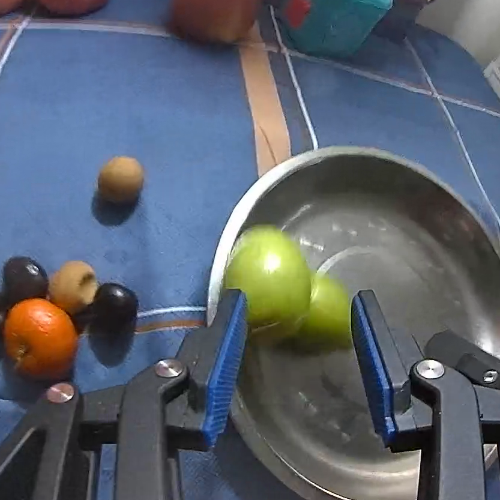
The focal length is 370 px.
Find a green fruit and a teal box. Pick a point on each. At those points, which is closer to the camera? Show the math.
Green fruit: at (268, 268), depth ≈ 14.7 cm
Teal box: at (328, 14), depth ≈ 29.8 cm
Compare the depths: 14.7 < 29.8
Closer: green fruit
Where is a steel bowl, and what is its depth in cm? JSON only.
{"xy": [372, 219], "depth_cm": 25.9}
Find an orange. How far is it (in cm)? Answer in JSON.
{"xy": [38, 331], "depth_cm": 11.7}
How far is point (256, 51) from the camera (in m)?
0.30
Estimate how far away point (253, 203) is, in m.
0.19
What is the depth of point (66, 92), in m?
0.20
